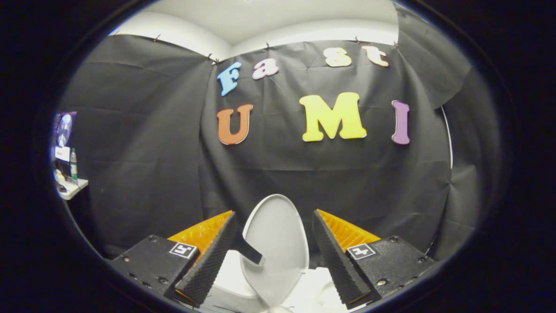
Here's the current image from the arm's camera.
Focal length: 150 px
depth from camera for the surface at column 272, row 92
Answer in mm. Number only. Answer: 1016
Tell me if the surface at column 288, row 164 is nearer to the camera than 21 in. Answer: nope
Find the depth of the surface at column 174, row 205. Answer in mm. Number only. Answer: 895
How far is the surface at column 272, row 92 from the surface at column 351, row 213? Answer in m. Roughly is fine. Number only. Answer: 1.11
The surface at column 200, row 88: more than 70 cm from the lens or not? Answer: yep
